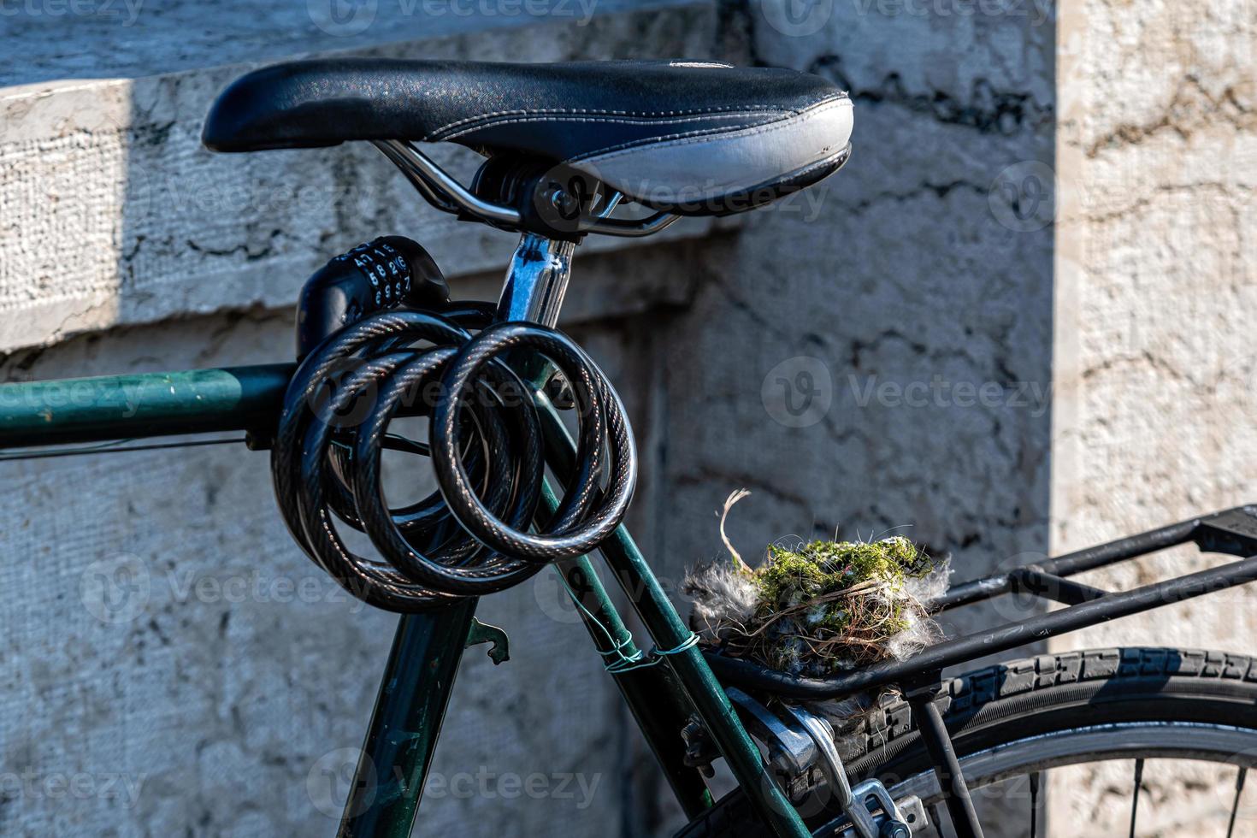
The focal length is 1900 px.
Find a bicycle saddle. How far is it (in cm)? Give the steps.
Location: (564, 118)
Edges: (218, 98), (846, 138)
Span in pixels = sqrt((846 - 218)**2 + (138 - 98)**2) = 629 px
Real span ~ 26.1 cm
Depth = focal length * real span / span in pixels = 1900 * 26.1 / 629 = 78.8 cm
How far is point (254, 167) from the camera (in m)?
1.18
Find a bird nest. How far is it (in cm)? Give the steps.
Location: (820, 603)
Edges: (694, 608), (946, 588)
Span in pixels = sqrt((946 - 694)**2 + (608 - 588)**2) = 253 px
Real span ~ 11.5 cm
Depth = focal length * real span / span in pixels = 1900 * 11.5 / 253 = 86.4 cm
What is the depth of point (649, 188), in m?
0.80
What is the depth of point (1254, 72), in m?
1.26
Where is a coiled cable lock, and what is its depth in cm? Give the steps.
Location: (457, 447)
Edges: (302, 308), (574, 557)
Span in pixels = sqrt((574 - 302)**2 + (557 - 308)**2) = 369 px
Real span ~ 14.6 cm
Depth = focal length * real span / span in pixels = 1900 * 14.6 / 369 = 75.2 cm
